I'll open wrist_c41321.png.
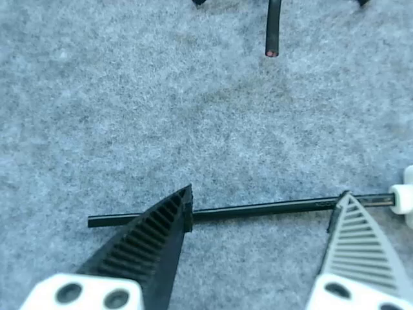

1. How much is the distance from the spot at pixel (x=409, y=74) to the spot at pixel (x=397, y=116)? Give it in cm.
Roughly 2.0 cm in a straight line.
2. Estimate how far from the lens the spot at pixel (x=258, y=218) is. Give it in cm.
Estimated at 12.9 cm.
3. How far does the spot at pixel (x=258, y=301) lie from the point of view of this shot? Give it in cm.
Estimated at 12.7 cm.
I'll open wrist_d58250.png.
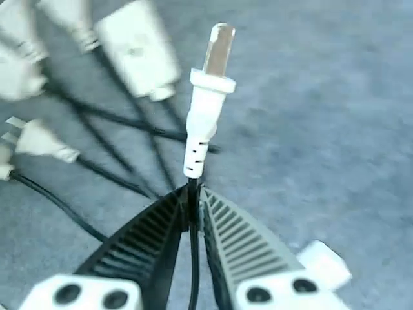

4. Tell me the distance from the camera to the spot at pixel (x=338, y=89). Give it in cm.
Estimated at 18.6 cm.
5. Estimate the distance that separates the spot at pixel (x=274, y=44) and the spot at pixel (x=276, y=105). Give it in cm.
Roughly 3.8 cm.
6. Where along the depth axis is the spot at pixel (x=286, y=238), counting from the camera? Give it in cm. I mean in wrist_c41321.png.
Estimated at 12.8 cm.
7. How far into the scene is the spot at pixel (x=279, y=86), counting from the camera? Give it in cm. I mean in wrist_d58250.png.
That's 18.9 cm.
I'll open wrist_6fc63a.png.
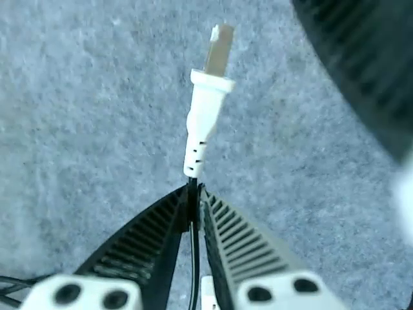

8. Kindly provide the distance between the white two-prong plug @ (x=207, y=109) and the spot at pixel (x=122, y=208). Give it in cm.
My estimate is 10.5 cm.
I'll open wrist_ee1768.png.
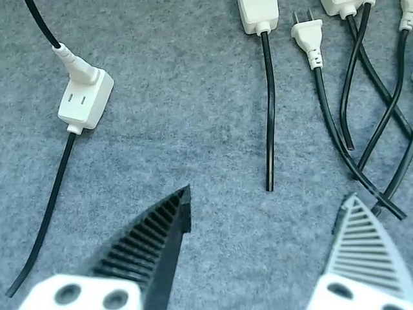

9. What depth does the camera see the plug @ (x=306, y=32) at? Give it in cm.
Its depth is about 23.4 cm.
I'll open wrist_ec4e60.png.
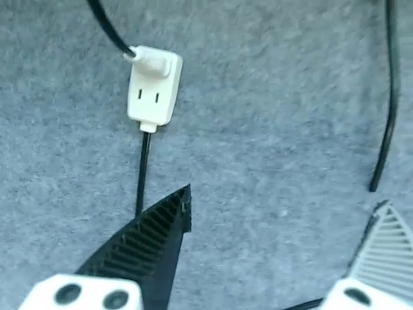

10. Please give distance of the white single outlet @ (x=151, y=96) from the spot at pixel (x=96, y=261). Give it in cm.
It comes to 12.6 cm.
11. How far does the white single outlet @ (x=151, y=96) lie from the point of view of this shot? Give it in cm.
I'd estimate 19.1 cm.
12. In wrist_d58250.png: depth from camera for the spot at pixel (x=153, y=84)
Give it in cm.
17.8 cm or so.
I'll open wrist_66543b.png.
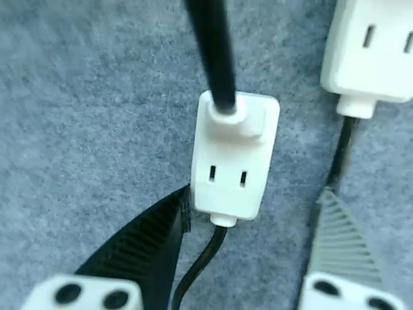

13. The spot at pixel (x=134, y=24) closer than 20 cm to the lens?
yes
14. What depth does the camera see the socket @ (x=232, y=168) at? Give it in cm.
The socket @ (x=232, y=168) sits about 10.9 cm away.
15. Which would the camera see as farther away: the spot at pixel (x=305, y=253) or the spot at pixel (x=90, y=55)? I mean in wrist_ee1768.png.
The spot at pixel (x=90, y=55), by depth.
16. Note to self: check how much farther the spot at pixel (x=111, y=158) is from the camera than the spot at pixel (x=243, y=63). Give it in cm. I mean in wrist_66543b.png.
I'd say 2.3 cm.
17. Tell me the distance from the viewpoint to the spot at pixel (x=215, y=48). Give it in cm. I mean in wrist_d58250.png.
Roughly 10.5 cm.
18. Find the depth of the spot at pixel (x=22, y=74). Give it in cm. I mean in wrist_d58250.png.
It's 18.3 cm away.
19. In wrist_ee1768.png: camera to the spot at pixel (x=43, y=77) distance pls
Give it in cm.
The camera is 26.7 cm from the spot at pixel (x=43, y=77).
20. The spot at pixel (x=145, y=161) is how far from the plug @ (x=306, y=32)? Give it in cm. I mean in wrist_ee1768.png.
My estimate is 16.4 cm.
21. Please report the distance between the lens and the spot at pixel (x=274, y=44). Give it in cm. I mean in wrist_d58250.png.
Looks like 18.1 cm.
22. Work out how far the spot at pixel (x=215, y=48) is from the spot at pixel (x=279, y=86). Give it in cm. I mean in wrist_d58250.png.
Roughly 9.4 cm in a straight line.
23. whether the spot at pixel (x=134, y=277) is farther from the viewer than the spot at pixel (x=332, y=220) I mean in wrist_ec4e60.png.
no
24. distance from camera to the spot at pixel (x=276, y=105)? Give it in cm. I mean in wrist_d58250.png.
Close to 19.2 cm.
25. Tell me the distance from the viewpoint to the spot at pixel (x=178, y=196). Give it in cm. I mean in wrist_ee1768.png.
Looks like 12.3 cm.
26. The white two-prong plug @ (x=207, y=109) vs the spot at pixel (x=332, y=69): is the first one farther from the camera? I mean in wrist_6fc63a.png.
no
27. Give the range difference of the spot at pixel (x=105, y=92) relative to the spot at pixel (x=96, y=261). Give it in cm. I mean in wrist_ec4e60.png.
Around 12.9 cm deeper.
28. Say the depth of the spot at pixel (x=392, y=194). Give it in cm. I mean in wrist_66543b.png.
That's 11.9 cm.
